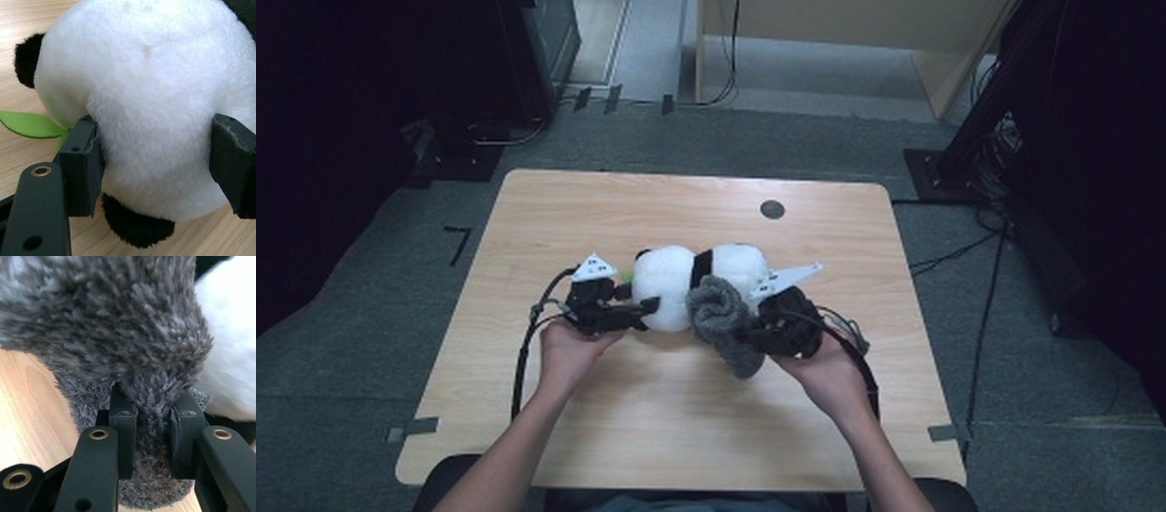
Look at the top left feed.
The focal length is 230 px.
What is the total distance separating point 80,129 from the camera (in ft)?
0.28

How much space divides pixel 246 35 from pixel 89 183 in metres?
0.10

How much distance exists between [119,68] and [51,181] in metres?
0.05

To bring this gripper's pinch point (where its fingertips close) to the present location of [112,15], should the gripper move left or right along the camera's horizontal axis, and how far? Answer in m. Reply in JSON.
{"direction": "left", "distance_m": 0.018}

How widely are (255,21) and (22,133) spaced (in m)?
0.16

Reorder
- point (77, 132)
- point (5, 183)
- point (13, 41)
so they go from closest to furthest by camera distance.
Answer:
point (77, 132)
point (5, 183)
point (13, 41)

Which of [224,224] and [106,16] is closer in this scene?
[106,16]

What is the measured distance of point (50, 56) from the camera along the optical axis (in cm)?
10.0

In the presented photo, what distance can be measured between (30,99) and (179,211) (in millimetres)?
149

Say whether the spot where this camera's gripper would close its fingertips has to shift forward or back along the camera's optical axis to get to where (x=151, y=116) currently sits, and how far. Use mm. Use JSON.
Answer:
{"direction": "back", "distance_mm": 30}

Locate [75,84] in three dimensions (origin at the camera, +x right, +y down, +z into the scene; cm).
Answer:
(-2.2, -1.8, 9.6)

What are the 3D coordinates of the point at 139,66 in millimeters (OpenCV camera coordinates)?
(4, -23, 86)

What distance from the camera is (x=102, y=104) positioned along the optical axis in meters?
0.09

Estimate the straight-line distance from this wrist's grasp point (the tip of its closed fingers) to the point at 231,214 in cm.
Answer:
10.4

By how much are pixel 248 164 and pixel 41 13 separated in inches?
10.63

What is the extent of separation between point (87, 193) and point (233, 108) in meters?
0.07

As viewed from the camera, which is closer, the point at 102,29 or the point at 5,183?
the point at 102,29

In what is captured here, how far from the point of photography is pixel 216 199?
0.325 feet

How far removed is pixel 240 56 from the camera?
9.6cm

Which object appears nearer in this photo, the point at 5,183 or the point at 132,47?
the point at 132,47

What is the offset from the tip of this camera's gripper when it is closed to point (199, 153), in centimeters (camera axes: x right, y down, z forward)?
(1.6, 0.3, -2.4)

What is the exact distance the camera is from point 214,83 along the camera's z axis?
8.9cm

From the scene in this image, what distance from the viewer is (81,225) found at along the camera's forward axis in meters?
0.14

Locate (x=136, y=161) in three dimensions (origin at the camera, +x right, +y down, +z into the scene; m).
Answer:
(0.003, 0.013, 0.088)

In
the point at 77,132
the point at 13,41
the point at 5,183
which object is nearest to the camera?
the point at 77,132

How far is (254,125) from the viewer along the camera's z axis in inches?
3.95

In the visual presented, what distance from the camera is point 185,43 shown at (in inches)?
3.54
